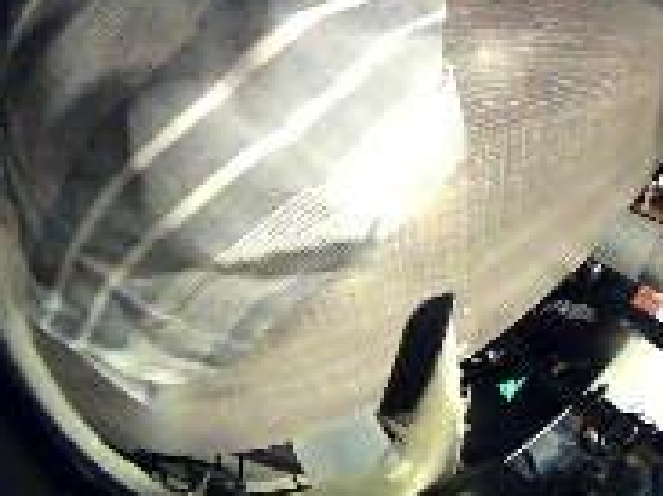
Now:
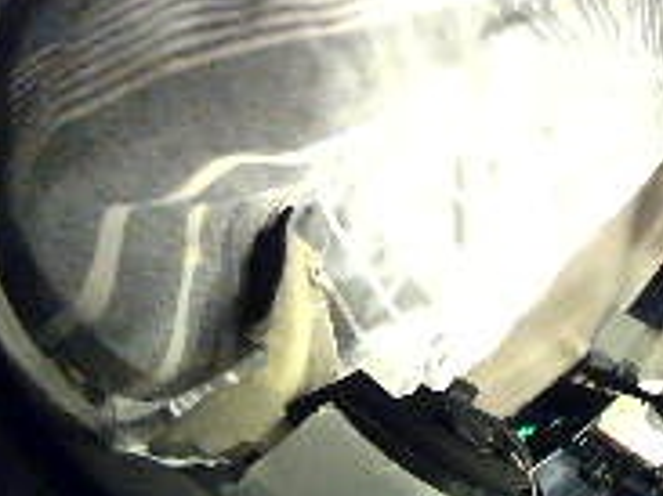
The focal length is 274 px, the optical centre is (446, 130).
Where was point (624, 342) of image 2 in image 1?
[640, 245]
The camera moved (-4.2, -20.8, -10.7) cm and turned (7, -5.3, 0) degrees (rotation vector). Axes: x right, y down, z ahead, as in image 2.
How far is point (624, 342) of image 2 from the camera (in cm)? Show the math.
Match in image 1: (640, 245)
Lens distortion: too large to triangulate
Depth by eye: about 37.3 cm
